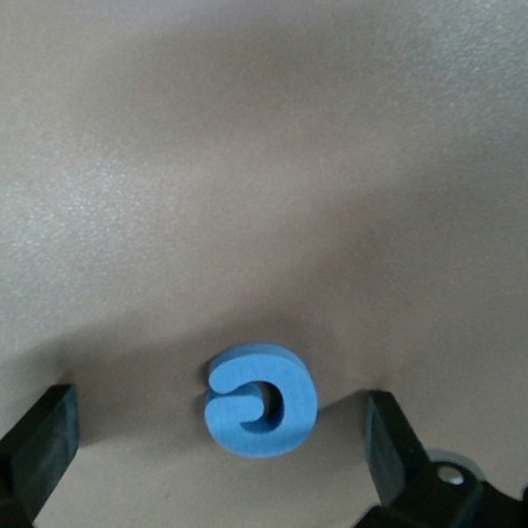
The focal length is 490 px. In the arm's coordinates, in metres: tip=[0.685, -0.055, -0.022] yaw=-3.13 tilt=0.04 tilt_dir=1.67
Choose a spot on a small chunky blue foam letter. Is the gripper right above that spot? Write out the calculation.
Small chunky blue foam letter: pixel (251, 429)
Spot straight below the gripper: (222, 414)
Error right in the image ≈ 0.010 m
Error up in the image ≈ 0.007 m (measured parallel to the ground, though from here the point appears below the landing spot)
Image right, in the arm's axes = (cos(yaw), sin(yaw)) = (cos(-3.13), sin(-3.13)) = (-1.000, -0.012)
Image up, in the arm's axes = (-sin(yaw), cos(yaw)) = (0.012, -1.000)
Move = error right × image right + error up × image up = 0.010 × (-1.000, -0.012) + 0.007 × (0.012, -1.000) = (-0.010, -0.007) m
New position = tip + move = (0.685, -0.055) + (-0.010, -0.007) = (0.675, -0.062) m
Distance to move = √((-0.010)² + (-0.007)²) = 0.012 m
Lined up (within 0.02 m)? 0.012 < 0.02, so yes
